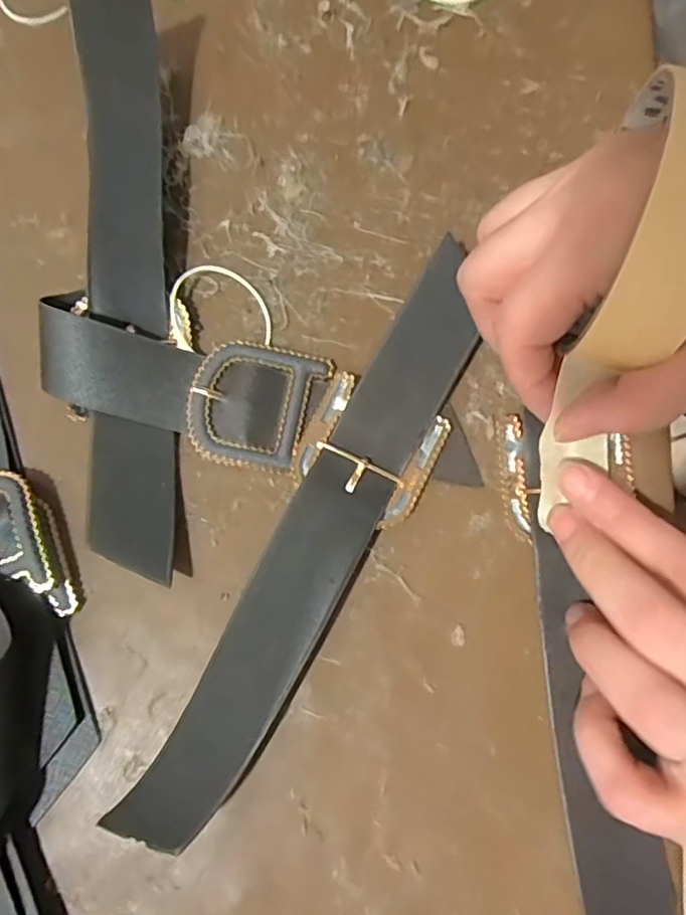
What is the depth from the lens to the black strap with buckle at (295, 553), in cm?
21.5
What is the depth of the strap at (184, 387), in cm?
22.3
